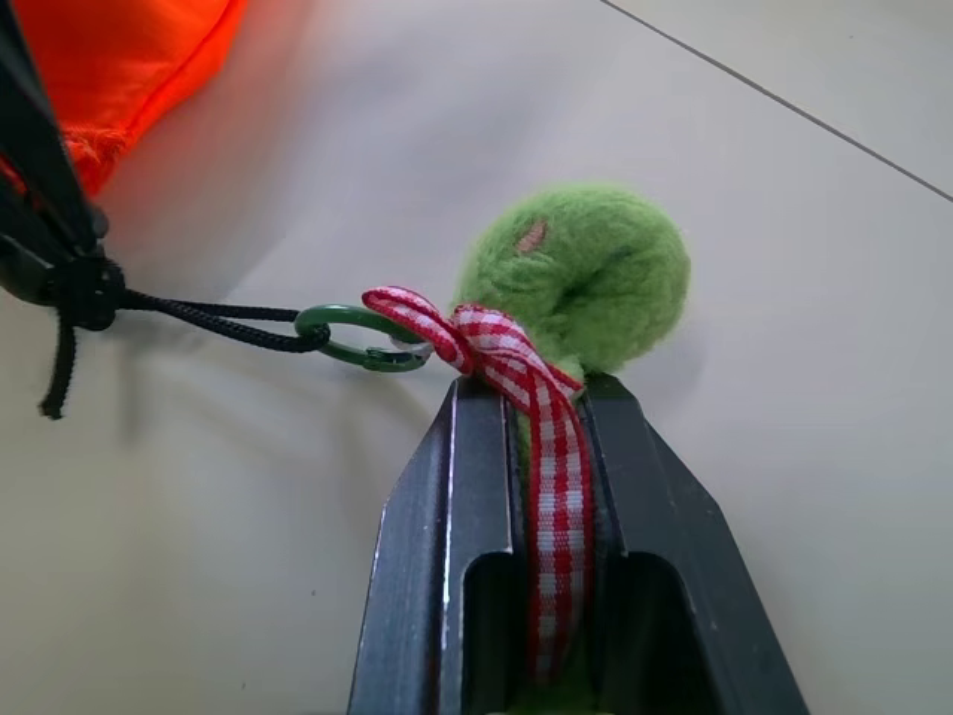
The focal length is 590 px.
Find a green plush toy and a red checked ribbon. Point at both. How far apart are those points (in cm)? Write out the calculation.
Green plush toy: at (584, 264), depth ~ 8.8 cm
Red checked ribbon: at (481, 341), depth ~ 7.5 cm
Difference across the image ~ 2.0 cm
Depth difference = 8.8 - 7.5 = 1.3 cm
Distance = sqrt(difference across the image**2 + depth difference**2) = sqrt(2.0**2 + 1.3**2) = 2.4 cm
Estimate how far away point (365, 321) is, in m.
0.10
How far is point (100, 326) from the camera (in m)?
0.11
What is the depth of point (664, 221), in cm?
9.4
